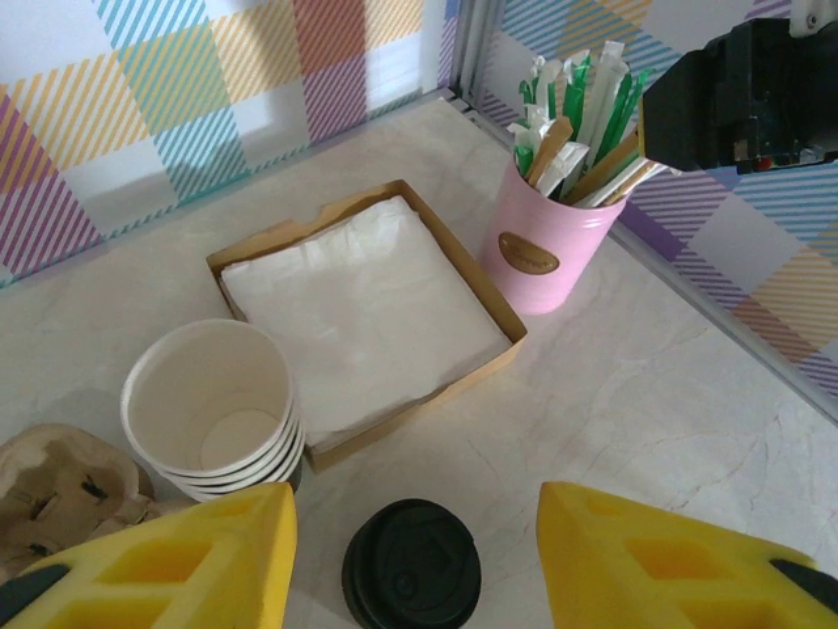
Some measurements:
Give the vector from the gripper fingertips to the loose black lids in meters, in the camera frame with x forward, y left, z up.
(0.228, 0.011, -0.132)
